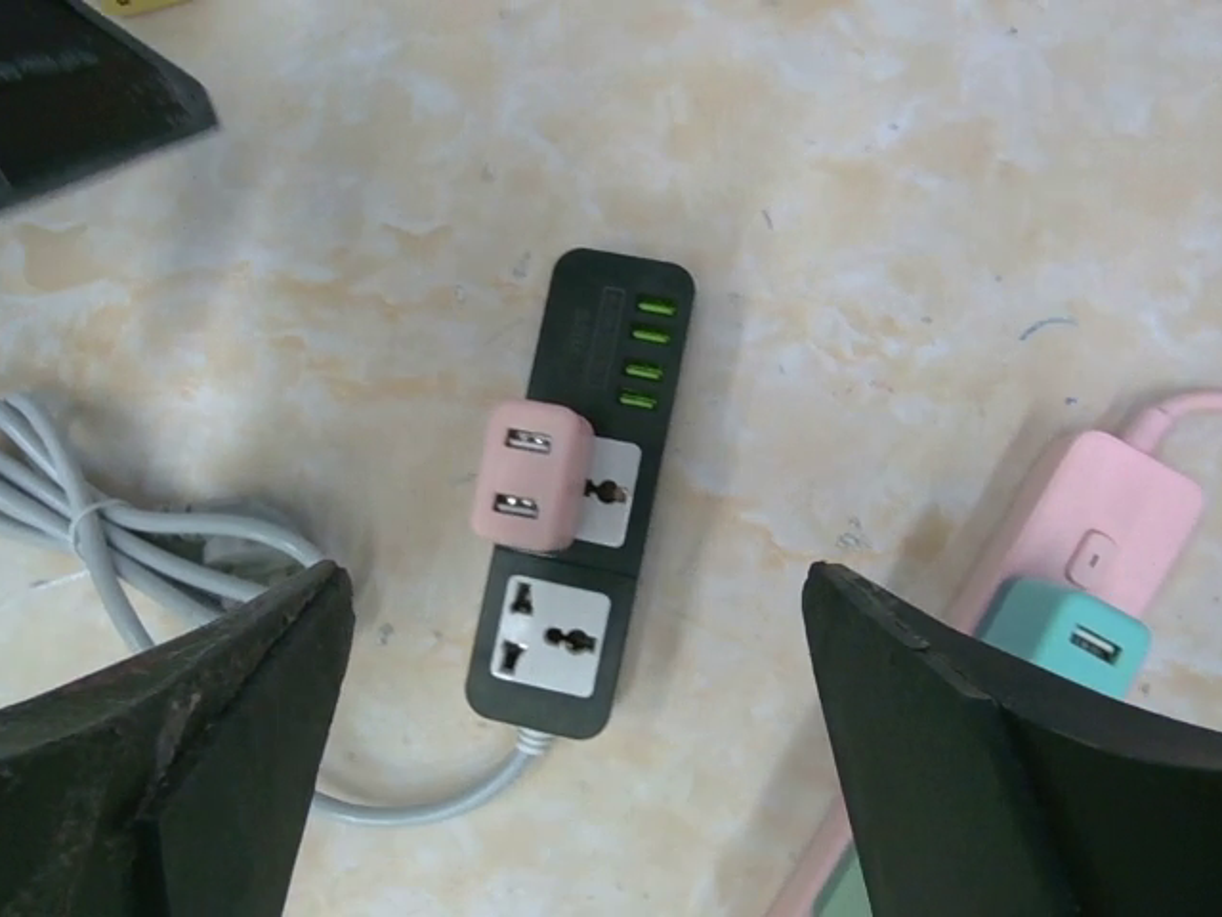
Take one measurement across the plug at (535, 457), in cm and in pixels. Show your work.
Real span ≈ 4.0 cm
Edges: (519, 549), (546, 403)
Span in pixels = √((546 − 519)² + (549 − 403)²) = 148 px
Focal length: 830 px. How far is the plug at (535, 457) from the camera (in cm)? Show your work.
Depth = focal length × real span / span in pixels = 830 × 4.0 / 148 = 22.4 cm
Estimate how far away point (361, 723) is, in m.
0.303
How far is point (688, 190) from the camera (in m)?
0.302
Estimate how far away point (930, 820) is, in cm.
9.6
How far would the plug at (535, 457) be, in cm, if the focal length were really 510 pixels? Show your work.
Depth = focal length × real span / span in pixels = 510 × 4.0 / 148 = 13.8 cm
